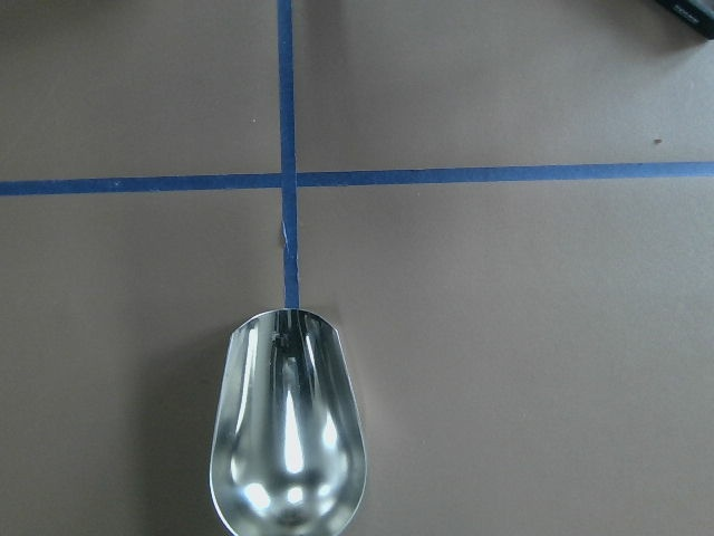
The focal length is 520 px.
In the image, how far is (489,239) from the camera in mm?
362

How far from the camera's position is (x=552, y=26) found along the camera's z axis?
1.184 ft

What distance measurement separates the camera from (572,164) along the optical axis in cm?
36.2

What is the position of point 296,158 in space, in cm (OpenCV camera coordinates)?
(-4.3, -7.5, 35.9)

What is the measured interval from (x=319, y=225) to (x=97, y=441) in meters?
0.216

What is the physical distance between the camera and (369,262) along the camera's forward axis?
1.183 ft

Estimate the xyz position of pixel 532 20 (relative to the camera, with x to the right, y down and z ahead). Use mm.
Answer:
(122, -172, 361)

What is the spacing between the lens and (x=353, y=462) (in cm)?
33.4

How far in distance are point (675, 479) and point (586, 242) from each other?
18.1cm

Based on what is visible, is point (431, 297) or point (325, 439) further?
point (431, 297)

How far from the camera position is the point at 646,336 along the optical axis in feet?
1.196

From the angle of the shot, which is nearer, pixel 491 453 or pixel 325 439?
pixel 325 439

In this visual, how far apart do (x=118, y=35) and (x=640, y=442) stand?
18.26 inches

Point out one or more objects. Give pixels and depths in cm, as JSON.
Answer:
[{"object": "metal scoop", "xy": [288, 436], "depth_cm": 33.6}]

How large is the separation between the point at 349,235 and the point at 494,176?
10.9 cm

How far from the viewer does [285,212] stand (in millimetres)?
359

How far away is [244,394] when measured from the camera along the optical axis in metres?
0.337
